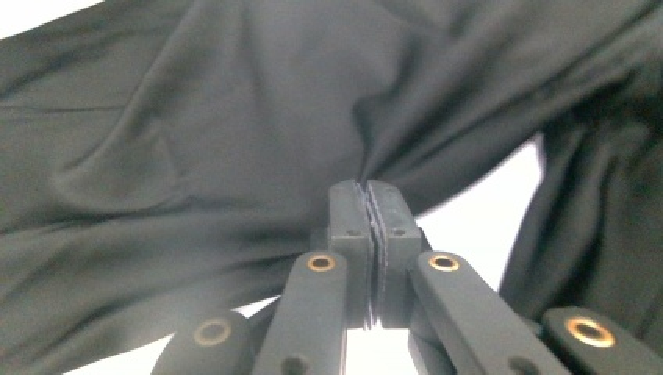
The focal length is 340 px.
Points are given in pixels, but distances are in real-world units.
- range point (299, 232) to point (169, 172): 61 mm
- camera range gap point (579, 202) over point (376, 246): 41 mm
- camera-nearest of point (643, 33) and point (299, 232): Point (299, 232)
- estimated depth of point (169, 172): 137 mm
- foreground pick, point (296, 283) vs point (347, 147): Point (296, 283)
